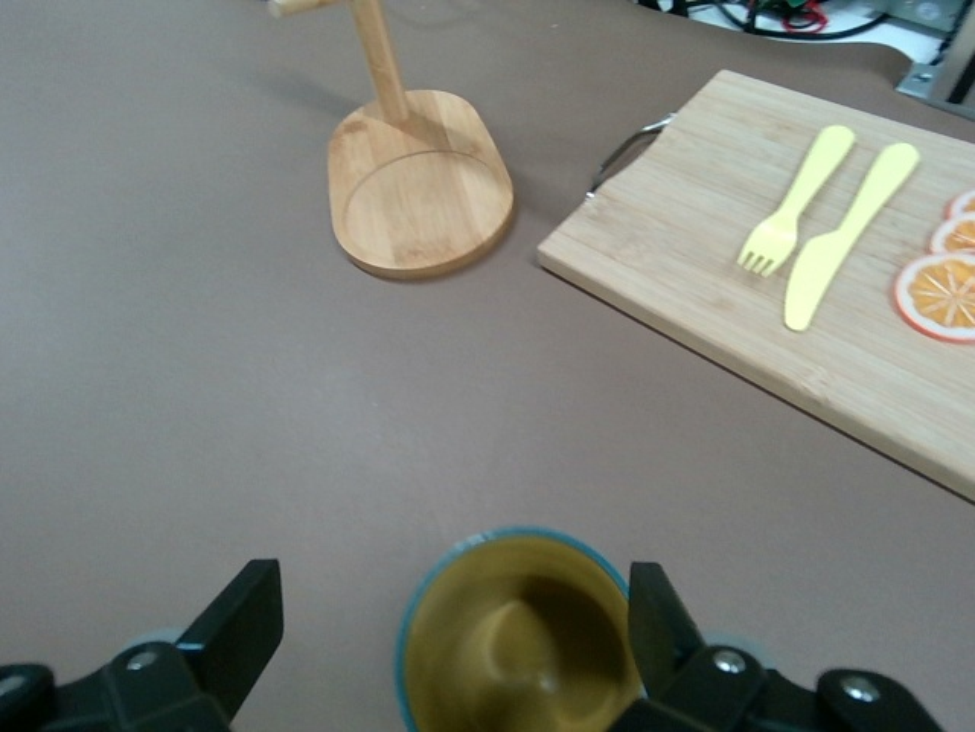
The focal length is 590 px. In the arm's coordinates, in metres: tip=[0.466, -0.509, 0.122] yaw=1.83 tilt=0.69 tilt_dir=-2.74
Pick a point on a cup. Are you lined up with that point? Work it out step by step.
Cup: at (520, 642)
Where the gripper would land, going straight down: (506, 664)
Offset right in the image: about 0.007 m
Offset up in the image: about 0.010 m
Image right, in the arm's axes = (cos(yaw), sin(yaw)) = (cos(1.83), sin(1.83)) = (-0.256, 0.967)
Image up, in the arm's axes = (-sin(yaw), cos(yaw)) = (-0.967, -0.256)
Move = offset right * image right + offset up * image up = 0.007 * (-0.256, 0.967) + 0.010 * (-0.967, -0.256) = (-0.011, 0.004) m
Target = tip + move = (0.466, -0.509) + (-0.011, 0.004) = (0.455, -0.505) m
Distance to move = sqrt((-0.011)^2 + 0.004^2) = 0.012 m
Lined up (within 0.02 m)? 0.012 < 0.02, so yes
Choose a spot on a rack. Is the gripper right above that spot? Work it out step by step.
Rack: at (419, 183)
Where the gripper would land, going straight down: (506, 664)
Offset right in the image: about -0.057 m
Offset up in the image: about 0.335 m
Image right, in the arm's axes = (cos(yaw), sin(yaw)) = (cos(1.83), sin(1.83)) = (-0.256, 0.967)
Image up, in the arm's axes = (-sin(yaw), cos(yaw)) = (-0.967, -0.256)
Move = offset right * image right + offset up * image up = -0.057 * (-0.256, 0.967) + 0.335 * (-0.967, -0.256) = (-0.309, -0.141) m
Target = tip + move = (0.466, -0.509) + (-0.309, -0.141) = (0.157, -0.650) m
Distance to move = sqrt((-0.309)^2 + (-0.141)^2) = 0.340 m
Lined up (within 0.02 m)? 0.340 >= 0.02, so no
